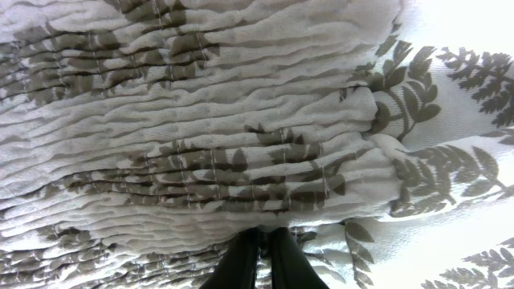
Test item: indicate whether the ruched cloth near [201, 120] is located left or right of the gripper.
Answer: Left
